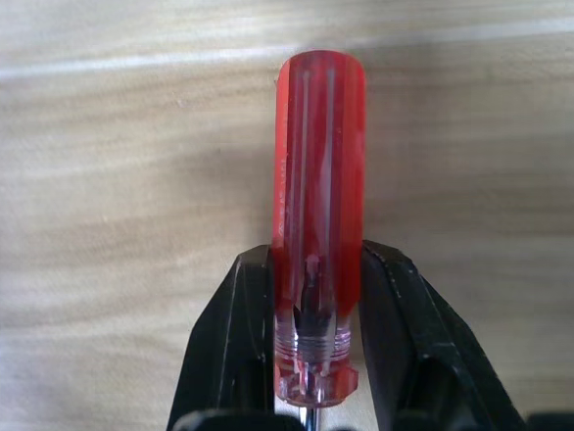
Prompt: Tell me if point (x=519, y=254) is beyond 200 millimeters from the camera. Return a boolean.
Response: false

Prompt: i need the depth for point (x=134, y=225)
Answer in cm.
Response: approx. 11.8 centimeters

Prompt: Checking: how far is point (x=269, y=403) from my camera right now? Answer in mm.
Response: approx. 67 millimeters

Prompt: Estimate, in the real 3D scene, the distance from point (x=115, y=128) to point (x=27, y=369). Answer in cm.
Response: approx. 8.2 centimeters

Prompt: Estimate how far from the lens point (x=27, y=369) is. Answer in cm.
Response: approx. 12.0 centimeters

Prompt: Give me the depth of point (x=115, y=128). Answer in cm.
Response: approx. 12.0 centimeters

